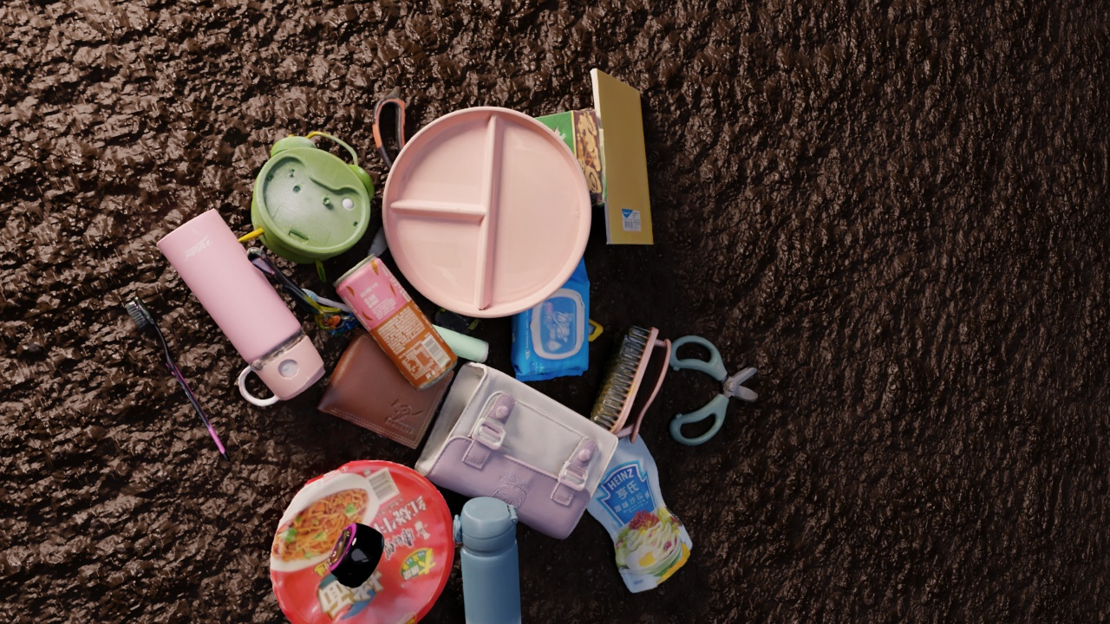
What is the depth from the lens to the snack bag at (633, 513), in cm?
102.1
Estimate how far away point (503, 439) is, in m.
0.872
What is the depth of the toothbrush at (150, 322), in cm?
79.7
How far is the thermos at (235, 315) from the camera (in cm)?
80.1
